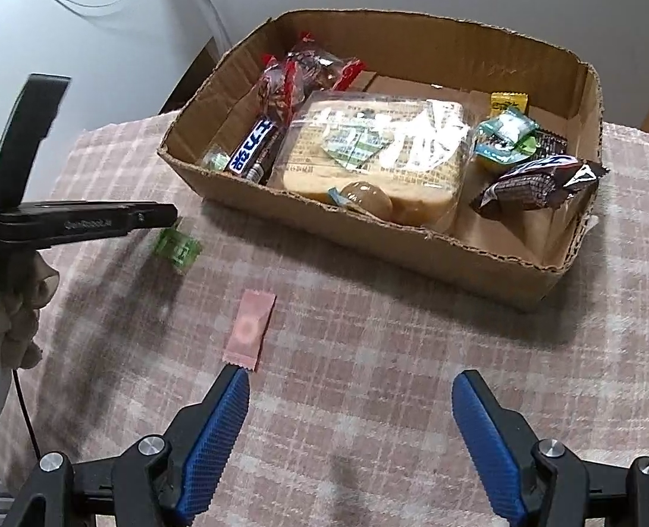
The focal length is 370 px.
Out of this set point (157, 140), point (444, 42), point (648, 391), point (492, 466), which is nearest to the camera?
point (492, 466)

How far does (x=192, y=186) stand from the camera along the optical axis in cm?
25.7

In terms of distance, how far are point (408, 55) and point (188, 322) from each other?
257 mm

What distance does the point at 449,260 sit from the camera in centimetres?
16.0

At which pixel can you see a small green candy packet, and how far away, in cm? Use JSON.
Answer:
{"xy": [177, 250], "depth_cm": 26.3}

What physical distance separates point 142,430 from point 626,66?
0.900 m

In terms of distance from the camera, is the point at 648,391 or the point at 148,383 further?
the point at 148,383

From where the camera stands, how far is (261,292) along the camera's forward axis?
0.229m

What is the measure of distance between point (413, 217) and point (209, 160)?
0.162m

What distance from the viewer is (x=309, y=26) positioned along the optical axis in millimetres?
265

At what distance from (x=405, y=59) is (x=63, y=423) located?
0.412m

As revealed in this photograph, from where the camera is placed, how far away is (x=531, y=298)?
6.28 inches

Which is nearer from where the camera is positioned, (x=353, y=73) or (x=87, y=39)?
(x=353, y=73)

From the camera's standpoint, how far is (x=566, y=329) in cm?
17.0

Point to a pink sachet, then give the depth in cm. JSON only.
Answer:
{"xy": [250, 330], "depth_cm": 21.9}

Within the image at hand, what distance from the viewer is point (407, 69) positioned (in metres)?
0.261

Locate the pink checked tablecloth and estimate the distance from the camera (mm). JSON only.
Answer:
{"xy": [405, 367], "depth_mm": 188}

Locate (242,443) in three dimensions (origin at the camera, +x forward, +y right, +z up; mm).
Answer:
(193, -49, -105)

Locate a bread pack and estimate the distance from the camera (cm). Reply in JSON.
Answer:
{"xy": [375, 153], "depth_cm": 20.3}

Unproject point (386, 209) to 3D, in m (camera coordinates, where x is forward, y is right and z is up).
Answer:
(0.172, 0.030, 0.026)

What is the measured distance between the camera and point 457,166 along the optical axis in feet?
0.607
